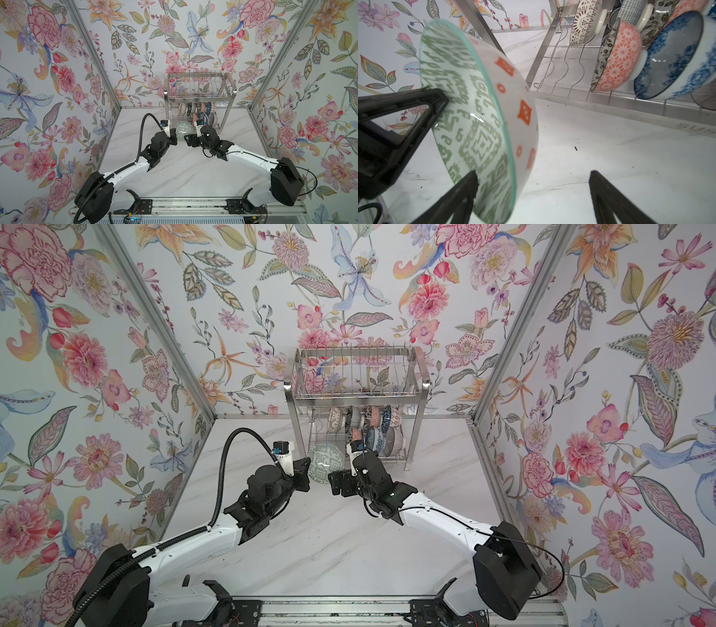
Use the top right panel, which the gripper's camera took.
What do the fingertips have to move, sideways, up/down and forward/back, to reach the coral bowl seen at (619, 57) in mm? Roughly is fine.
Right: 126 millimetres, up: 65 millimetres, forward: 122 millimetres.
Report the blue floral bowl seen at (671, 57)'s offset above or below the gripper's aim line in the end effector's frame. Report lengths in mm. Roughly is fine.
Up: 60 millimetres.
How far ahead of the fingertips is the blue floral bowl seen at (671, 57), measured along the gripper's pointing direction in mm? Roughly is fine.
162 millimetres.
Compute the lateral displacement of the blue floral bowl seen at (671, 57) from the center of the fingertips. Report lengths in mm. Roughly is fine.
Right: 243 millimetres.
